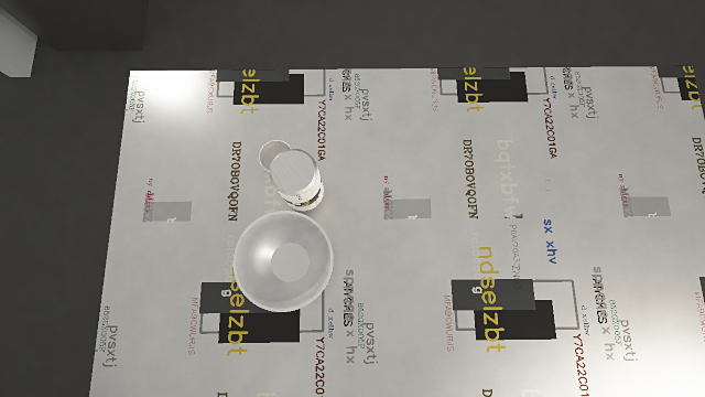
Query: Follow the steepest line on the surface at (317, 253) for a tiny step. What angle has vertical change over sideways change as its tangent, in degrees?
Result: 44 deg
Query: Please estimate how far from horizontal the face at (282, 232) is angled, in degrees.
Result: 44 deg
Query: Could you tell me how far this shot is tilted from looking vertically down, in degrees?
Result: 12 deg
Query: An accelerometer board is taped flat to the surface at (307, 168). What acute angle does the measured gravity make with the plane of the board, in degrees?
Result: 89 deg
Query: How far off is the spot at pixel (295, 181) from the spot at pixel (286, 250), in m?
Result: 0.15 m
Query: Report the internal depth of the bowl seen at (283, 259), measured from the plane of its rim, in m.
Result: 0.06 m
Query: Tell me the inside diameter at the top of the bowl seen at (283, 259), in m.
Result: 0.14 m
